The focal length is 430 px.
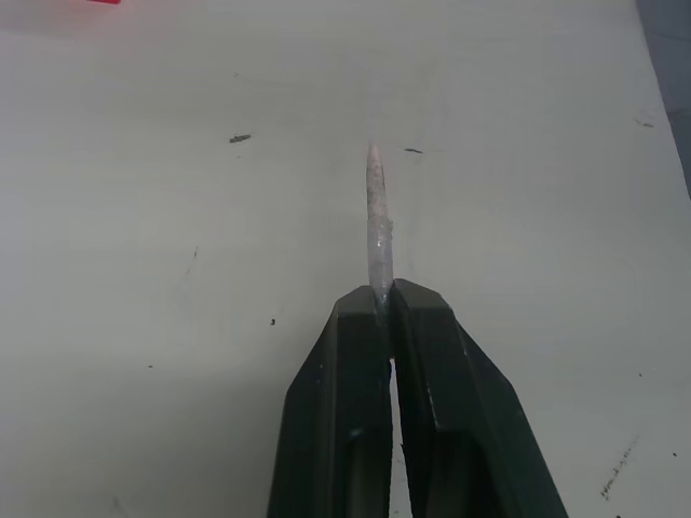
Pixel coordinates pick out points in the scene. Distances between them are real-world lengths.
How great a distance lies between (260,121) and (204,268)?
59mm

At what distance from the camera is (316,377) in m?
0.07

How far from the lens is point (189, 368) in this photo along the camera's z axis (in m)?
0.11

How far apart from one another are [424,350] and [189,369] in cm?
7.2

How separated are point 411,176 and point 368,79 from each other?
48 millimetres

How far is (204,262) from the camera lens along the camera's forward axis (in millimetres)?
128

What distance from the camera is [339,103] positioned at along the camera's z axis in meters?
0.16

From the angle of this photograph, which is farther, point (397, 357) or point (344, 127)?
point (344, 127)

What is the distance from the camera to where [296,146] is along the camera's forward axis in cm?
14.8

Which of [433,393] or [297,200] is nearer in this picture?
[433,393]

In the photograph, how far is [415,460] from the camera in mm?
66

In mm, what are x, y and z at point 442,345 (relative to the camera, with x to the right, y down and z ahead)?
(16, 14, 69)

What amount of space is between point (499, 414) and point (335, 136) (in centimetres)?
11.4

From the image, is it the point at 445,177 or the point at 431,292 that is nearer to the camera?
the point at 431,292

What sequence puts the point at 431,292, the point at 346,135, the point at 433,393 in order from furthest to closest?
1. the point at 346,135
2. the point at 431,292
3. the point at 433,393

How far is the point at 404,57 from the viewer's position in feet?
0.56

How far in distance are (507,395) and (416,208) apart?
3.27 inches

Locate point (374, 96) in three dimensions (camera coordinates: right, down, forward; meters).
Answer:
(0.011, -0.061, 0.161)

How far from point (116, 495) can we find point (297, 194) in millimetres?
94

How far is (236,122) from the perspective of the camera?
15.2cm

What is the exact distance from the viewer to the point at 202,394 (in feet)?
0.36

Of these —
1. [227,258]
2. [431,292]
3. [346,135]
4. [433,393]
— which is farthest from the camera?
[346,135]

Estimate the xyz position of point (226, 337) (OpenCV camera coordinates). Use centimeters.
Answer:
(-3.3, 2.2, 11.8)
